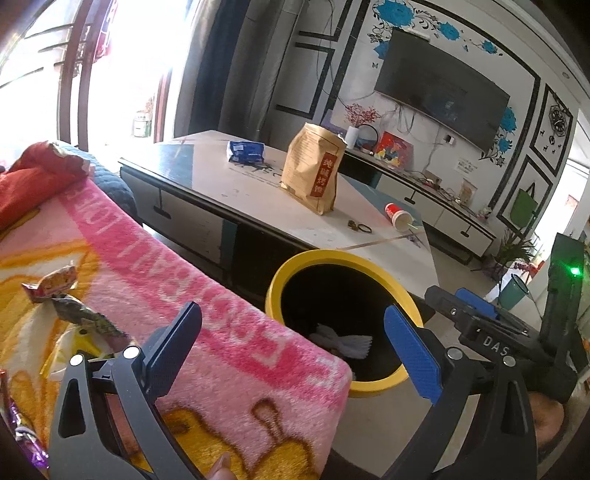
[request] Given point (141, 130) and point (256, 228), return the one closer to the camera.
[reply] point (256, 228)
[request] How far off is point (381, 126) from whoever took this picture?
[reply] roughly 1.80 m
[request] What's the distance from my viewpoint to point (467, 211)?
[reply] roughly 1.66 m
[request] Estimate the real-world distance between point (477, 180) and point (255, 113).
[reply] roughly 2.25 m
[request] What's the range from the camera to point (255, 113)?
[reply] roughly 1.85 m
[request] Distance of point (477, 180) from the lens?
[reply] roughly 1.62 m
